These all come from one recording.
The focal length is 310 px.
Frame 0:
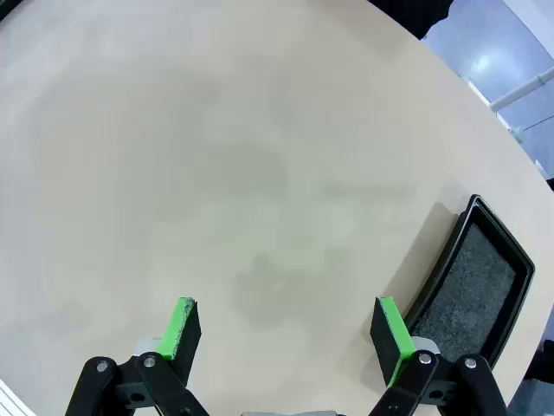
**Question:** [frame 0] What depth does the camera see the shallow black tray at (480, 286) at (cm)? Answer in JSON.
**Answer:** {"estimate_cm": 27.2}

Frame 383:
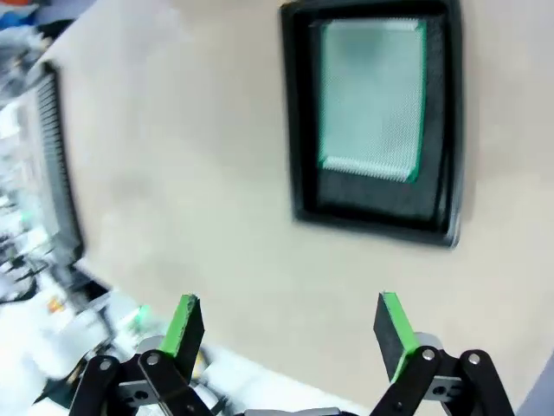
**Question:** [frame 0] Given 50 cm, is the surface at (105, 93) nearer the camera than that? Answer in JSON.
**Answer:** {"estimate": true}

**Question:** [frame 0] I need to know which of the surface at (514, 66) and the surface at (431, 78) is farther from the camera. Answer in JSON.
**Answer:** {"estimate": "surface at (514, 66)"}

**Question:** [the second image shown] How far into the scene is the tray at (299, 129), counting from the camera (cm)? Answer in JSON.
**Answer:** {"estimate_cm": 24.2}

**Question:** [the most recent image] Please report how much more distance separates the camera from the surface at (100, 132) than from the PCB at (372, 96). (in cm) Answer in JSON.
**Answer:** {"estimate_cm": 25.1}

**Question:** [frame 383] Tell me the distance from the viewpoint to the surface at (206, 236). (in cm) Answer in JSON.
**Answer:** {"estimate_cm": 38.6}

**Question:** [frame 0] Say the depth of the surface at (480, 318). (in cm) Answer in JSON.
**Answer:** {"estimate_cm": 26.6}

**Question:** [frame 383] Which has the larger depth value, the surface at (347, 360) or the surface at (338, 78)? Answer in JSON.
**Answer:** {"estimate": "surface at (347, 360)"}

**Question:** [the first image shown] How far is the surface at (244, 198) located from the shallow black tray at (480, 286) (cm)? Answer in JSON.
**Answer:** {"estimate_cm": 25.6}

